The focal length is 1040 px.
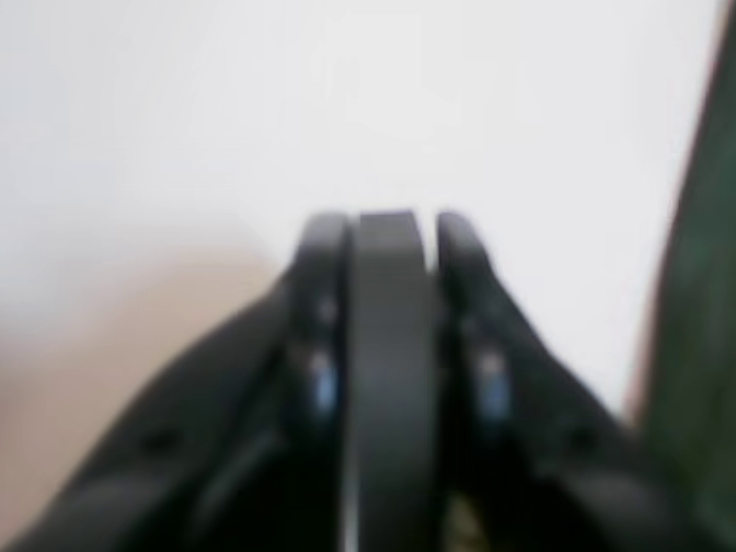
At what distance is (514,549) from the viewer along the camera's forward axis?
8.8 centimetres

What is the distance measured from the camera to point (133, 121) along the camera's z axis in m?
0.180

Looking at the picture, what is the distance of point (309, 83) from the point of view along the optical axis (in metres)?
0.174

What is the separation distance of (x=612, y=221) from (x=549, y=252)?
0.011 m

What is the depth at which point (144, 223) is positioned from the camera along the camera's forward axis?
0.178m

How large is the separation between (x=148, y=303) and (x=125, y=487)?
0.324ft

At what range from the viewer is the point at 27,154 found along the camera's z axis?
0.603 ft

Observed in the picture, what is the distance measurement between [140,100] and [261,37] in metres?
0.024

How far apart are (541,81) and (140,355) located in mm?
79

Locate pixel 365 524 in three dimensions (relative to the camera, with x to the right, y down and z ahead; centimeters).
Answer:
(0.0, 2.4, 9.8)

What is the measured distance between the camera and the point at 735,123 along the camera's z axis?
0.171 m

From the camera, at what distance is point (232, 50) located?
0.177 metres

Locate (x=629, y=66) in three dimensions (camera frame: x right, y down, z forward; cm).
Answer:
(4.1, -3.3, 16.5)

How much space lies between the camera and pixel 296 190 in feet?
0.567

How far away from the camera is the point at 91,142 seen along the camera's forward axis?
0.181 meters

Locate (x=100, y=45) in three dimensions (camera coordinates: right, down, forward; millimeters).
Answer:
(-46, -40, 183)
